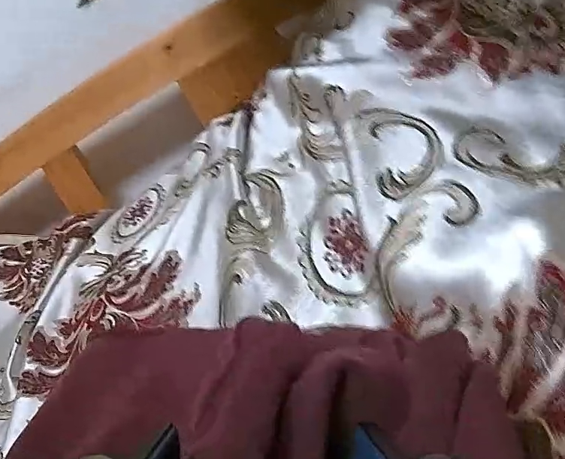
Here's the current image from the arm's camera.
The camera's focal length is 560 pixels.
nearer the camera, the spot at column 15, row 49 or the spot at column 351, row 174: spot at column 351, row 174
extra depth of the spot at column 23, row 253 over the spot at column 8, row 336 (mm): 103
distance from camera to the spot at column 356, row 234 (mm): 323
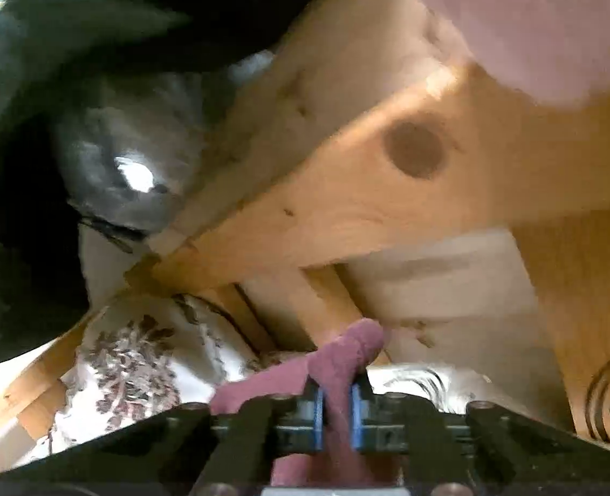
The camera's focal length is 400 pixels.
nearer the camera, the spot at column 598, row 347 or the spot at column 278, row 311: spot at column 598, row 347
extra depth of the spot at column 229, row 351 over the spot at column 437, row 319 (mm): 160
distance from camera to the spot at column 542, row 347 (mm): 148
